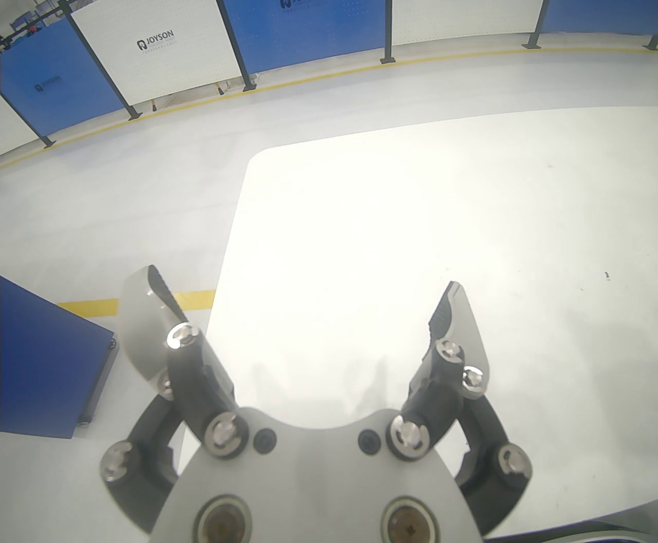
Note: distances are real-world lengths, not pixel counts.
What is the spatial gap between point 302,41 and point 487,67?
1827 millimetres

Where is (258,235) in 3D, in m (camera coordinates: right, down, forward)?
(-0.096, -0.056, 0.387)

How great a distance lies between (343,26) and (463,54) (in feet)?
4.04

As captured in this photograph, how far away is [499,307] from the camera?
0.863 feet

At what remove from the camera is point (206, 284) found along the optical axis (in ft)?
4.22

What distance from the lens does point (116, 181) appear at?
2136 millimetres

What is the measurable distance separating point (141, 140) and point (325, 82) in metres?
2.07

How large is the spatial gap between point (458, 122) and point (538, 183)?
0.21 m

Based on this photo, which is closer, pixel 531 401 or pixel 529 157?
pixel 531 401

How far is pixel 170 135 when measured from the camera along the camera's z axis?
8.108 ft

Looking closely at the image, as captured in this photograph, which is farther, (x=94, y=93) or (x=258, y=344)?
(x=94, y=93)

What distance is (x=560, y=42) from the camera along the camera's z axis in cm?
203.8

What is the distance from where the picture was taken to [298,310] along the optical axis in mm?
302

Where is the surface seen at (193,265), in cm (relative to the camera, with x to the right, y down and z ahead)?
(-71.1, -3.2, 137.9)

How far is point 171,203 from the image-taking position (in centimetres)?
175.9

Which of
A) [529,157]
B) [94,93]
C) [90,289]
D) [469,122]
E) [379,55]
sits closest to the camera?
[529,157]

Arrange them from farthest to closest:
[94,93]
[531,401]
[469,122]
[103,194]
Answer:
[94,93] → [103,194] → [469,122] → [531,401]

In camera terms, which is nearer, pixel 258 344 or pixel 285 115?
pixel 258 344

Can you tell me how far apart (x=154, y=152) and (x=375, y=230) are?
279.6 cm

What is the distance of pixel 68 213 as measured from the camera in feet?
6.56

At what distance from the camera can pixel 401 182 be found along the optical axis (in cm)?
40.4

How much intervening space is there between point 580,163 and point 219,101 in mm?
3396

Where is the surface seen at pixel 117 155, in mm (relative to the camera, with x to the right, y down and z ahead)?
(-2132, -1223, 2475)
